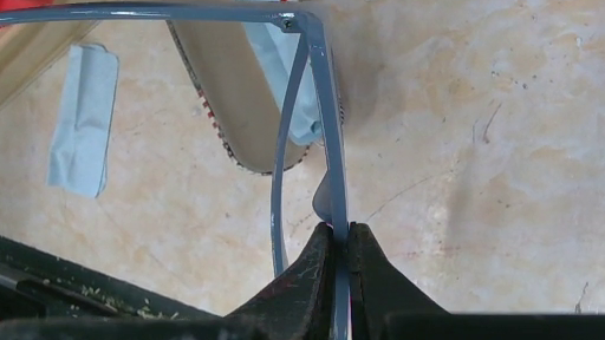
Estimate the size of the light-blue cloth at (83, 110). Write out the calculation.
True size ≈ 14.0 cm
Edge pixels: (75, 191), (91, 43)
Size in pixels = sqrt((91 - 75)^2 + (191 - 43)^2) = 149 px
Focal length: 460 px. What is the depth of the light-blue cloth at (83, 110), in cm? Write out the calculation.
Depth = focal length * true size / size in pixels = 460 * 14.0 / 149 = 43.2 cm
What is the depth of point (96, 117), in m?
0.421
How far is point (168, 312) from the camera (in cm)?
40.6
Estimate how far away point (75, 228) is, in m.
0.441
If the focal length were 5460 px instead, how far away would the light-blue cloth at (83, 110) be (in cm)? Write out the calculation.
Depth = focal length * true size / size in pixels = 5460 * 14.0 / 149 = 513.0 cm
